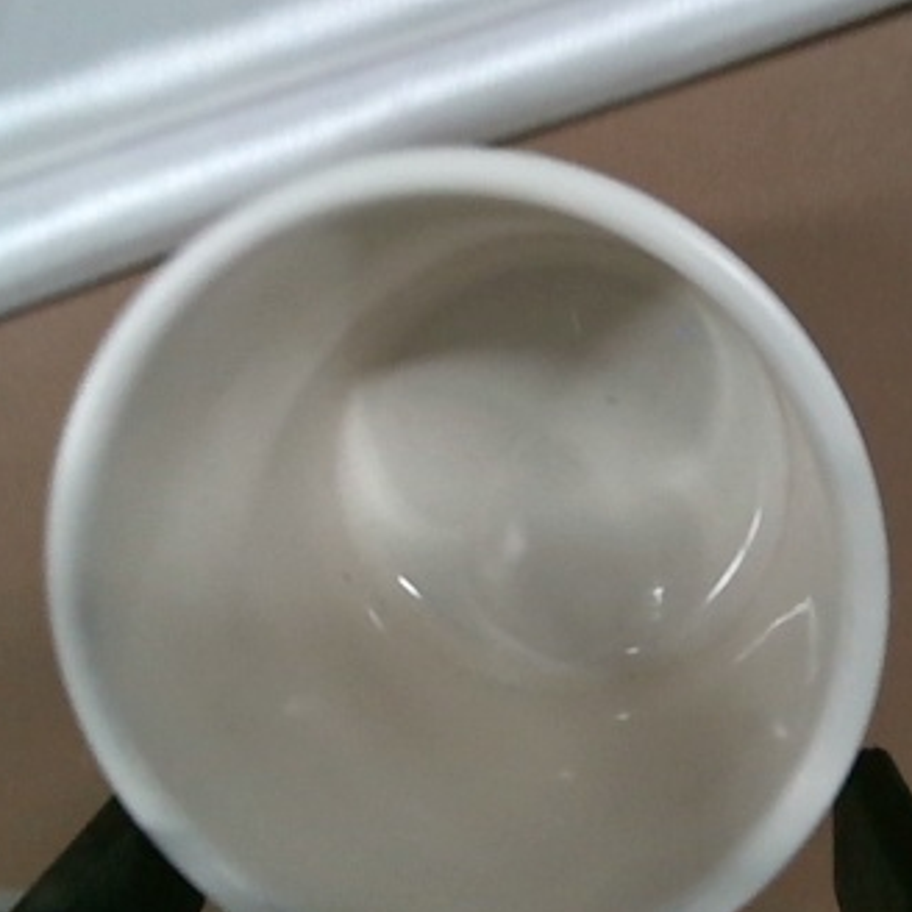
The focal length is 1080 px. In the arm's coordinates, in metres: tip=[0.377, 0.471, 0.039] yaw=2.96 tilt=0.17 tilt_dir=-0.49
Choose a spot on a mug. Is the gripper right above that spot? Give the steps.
Mug: at (474, 568)
Where the gripper would land: (522, 768)
Offset right in the picture: about -0.014 m
Offset up in the picture: about 0.024 m
Picture right, in the arm's axes = (cos(yaw), sin(yaw)) = (cos(2.96), sin(2.96)) = (-0.984, 0.181)
Picture up, in the arm's axes = (-sin(yaw), cos(yaw)) = (-0.181, -0.984)
Move = offset right * picture right + offset up * picture up = -0.014 * (-0.984, 0.181) + 0.024 * (-0.181, -0.984) = (0.009, -0.026) m
Goal = tip + move = (0.377, 0.471) + (0.009, -0.026) = (0.386, 0.445) m
Length of the move = sqrt(0.009^2 + (-0.026)^2) = 0.028 m
Lined up (within 0.02 m)? 0.028 >= 0.02, so no
